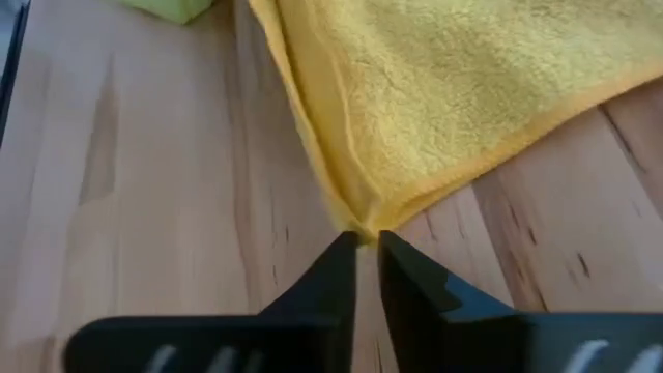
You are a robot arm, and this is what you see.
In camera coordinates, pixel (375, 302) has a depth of 120 millimeters.
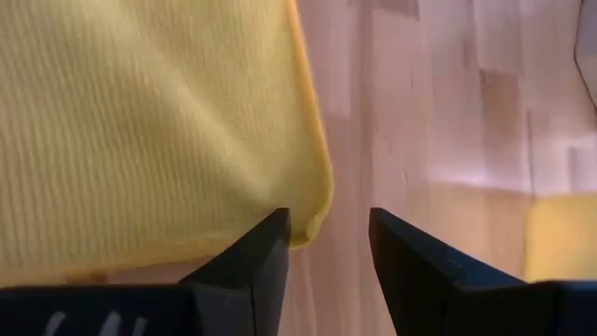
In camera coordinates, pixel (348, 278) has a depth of 125 millimeters.
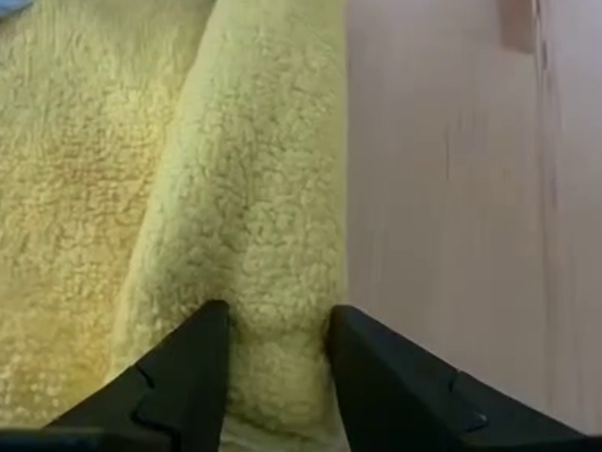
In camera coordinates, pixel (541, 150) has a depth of 151 millimeters.
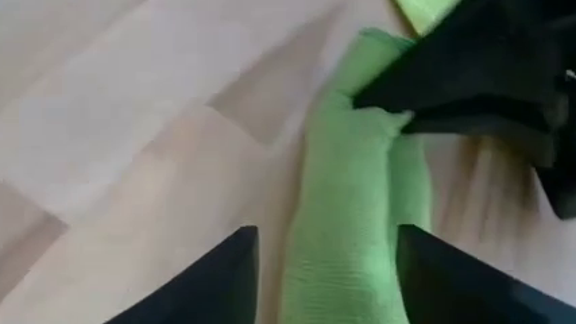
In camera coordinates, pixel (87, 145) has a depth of 152 millimeters.
